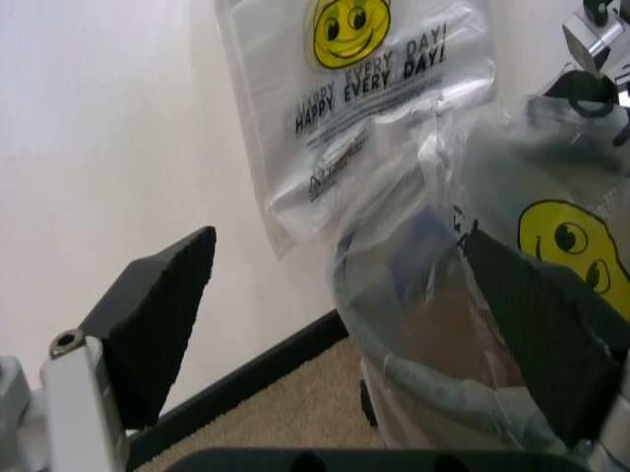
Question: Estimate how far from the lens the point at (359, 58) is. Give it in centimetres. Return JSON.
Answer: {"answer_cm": 40.9}

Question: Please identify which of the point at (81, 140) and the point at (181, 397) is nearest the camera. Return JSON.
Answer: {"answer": "point at (81, 140)"}

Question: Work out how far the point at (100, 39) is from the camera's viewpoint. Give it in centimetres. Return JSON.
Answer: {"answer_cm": 34.3}

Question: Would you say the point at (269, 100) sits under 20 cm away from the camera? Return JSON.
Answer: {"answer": false}

